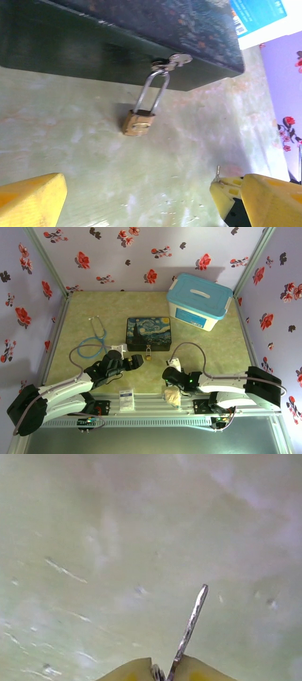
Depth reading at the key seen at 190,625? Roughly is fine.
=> The depth is 117 millimeters.
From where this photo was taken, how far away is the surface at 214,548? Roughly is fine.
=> About 121 millimeters.
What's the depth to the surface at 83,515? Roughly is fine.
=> Roughly 130 millimeters from the viewpoint.
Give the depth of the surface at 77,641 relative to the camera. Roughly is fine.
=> Somewhere near 123 millimeters.
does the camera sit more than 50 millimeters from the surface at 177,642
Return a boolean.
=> true
